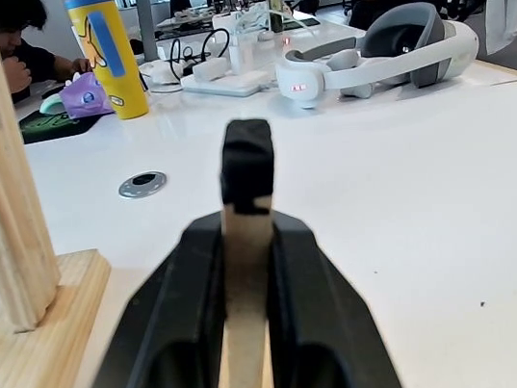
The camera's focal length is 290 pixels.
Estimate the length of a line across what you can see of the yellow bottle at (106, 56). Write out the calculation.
Real size ≈ 7.8 cm
Endpoints: (91, 63), (130, 47)
Size in pixels = √((130 - 91)² + (63 - 47)²) = 42 px
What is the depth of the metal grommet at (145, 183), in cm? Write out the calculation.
Real size ≈ 5.5 cm
Endpoints: (118, 192), (165, 178)
Size in pixels = √((165 - 118)² + (192 - 178)²) = 49 px
Distance = focal length · real size / size in pixels = 290 · 5.5 / 49 = 32.6 cm
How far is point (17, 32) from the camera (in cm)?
84.3
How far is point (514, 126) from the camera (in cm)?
31.0
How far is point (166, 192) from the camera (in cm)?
32.4
